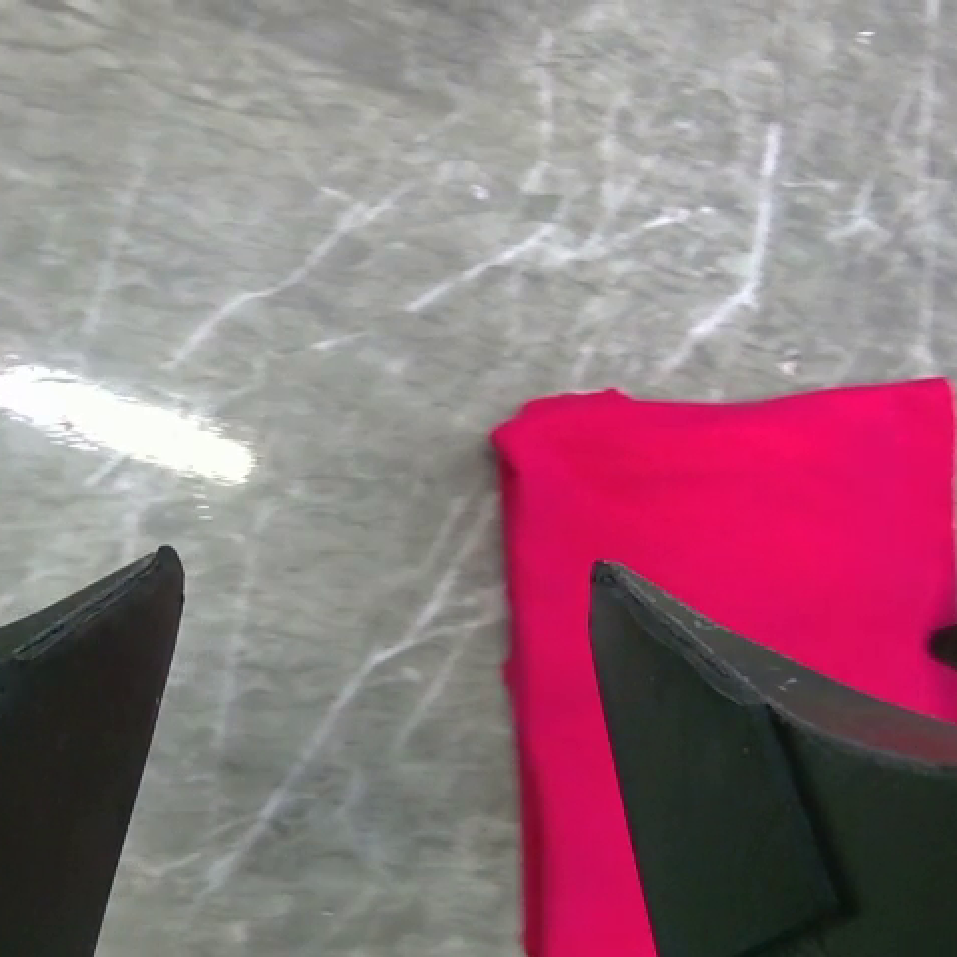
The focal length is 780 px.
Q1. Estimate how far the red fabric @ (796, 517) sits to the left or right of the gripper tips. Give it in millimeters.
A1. It's 184 millimeters right.

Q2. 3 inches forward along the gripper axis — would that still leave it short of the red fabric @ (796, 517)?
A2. yes

